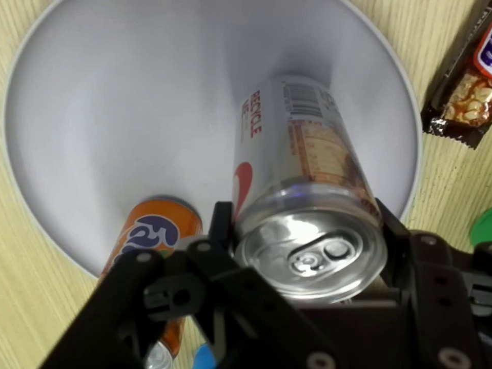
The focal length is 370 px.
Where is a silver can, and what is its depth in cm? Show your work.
Pixel: (290, 164)
Edge pixels: (232, 193), (369, 187)
Size in the image = √((369 − 232)² + (193 − 187)²) = 137 px
True size ≈ 5.3 cm
Depth = focal length × true size ÷ size in the image = 370 × 5.3 ÷ 137 = 14.3 cm
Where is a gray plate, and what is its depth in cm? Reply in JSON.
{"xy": [127, 118], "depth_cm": 23.8}
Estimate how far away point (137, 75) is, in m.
0.223
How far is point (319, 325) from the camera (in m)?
0.088
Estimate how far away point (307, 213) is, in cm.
12.8
